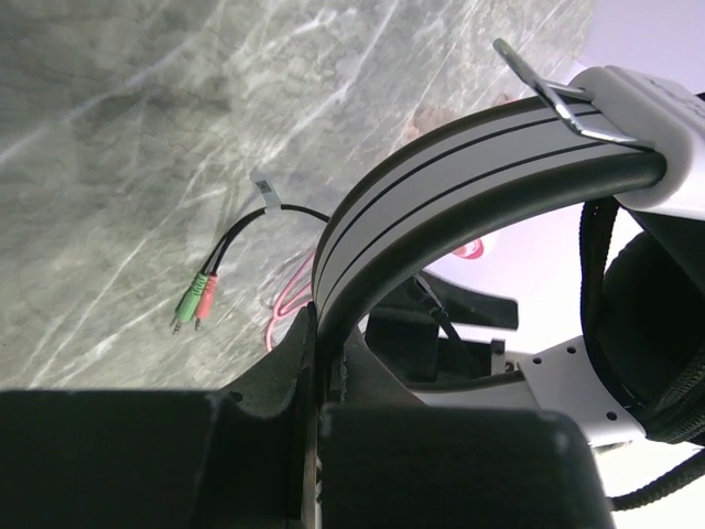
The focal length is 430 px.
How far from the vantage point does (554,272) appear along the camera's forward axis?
85.6 cm

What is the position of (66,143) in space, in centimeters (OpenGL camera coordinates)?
(-9.3, 4.0, -14.0)

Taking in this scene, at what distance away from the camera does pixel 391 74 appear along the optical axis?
0.899 ft

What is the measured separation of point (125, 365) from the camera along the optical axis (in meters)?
0.264

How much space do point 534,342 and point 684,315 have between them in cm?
78.3

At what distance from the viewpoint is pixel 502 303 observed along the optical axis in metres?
0.288

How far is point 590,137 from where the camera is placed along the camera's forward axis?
0.086m

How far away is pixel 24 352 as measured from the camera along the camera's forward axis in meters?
0.189

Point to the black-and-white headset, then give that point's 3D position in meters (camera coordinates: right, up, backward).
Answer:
[464,154], at (0.025, 0.024, -0.093)

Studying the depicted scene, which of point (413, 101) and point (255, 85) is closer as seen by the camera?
point (255, 85)

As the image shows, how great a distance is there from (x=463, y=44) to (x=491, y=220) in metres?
0.298

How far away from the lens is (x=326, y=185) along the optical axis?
12.27 inches

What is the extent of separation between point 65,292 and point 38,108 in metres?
0.087

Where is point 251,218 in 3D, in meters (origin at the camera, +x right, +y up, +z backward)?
(-0.060, 0.029, -0.262)

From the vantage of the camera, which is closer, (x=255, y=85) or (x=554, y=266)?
(x=255, y=85)

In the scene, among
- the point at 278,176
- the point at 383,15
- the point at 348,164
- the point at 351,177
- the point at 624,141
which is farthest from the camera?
the point at 351,177

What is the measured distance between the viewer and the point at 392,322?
0.967 feet

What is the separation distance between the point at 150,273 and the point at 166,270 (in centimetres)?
1.0
